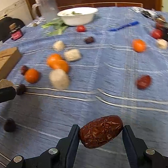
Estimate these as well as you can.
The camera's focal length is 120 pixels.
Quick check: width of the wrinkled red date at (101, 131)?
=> approximately 1.0 inches
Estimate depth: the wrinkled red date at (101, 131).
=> approximately 4.2 inches
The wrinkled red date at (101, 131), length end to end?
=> approximately 1.7 inches
